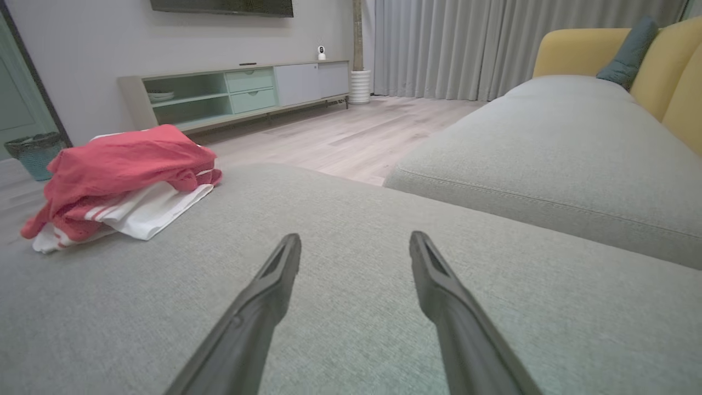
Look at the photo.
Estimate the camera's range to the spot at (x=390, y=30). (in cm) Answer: The range from the camera to the spot at (x=390, y=30) is 346.7 centimetres.
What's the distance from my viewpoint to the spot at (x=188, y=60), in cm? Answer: The range from the camera to the spot at (x=188, y=60) is 199.2 centimetres.
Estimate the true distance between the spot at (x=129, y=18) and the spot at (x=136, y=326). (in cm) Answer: The spot at (x=136, y=326) lies at a distance from the spot at (x=129, y=18) of about 239.1 centimetres.
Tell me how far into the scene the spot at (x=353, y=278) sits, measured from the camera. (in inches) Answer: The spot at (x=353, y=278) is at a depth of 7.8 inches.
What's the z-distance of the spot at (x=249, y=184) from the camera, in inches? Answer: From the lens, the spot at (x=249, y=184) is about 15.3 inches away.
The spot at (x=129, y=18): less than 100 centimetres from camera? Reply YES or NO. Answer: NO
